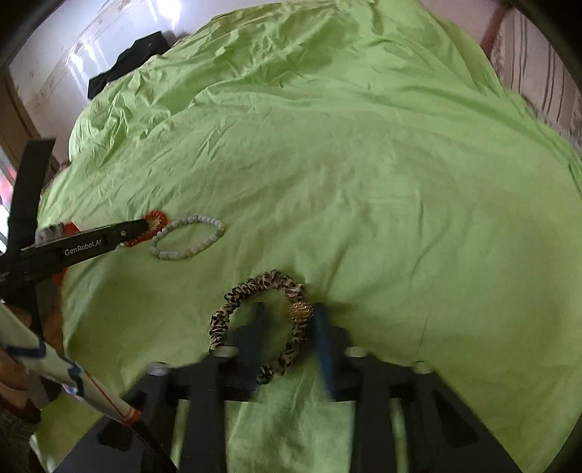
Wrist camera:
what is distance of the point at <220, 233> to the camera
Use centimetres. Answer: Close to 16 centimetres.
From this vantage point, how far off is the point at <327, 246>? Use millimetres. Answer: Somewhere near 134 millimetres.
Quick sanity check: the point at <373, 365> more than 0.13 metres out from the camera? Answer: Nope.
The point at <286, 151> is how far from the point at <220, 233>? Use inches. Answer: roughly 4 inches
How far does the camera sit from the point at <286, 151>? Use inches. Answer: Looks like 8 inches.
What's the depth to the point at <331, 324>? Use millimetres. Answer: 100 millimetres or so.
